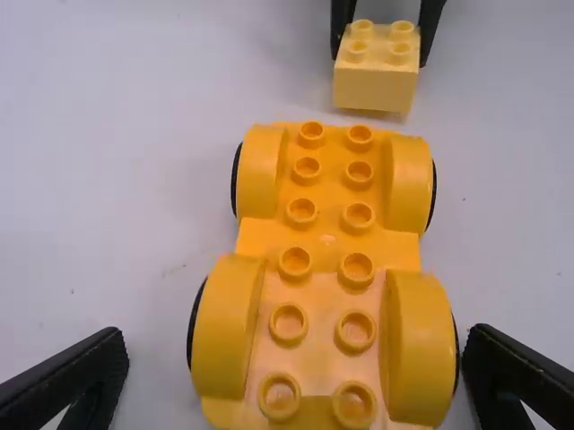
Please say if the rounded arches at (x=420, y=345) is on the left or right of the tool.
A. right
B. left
A.

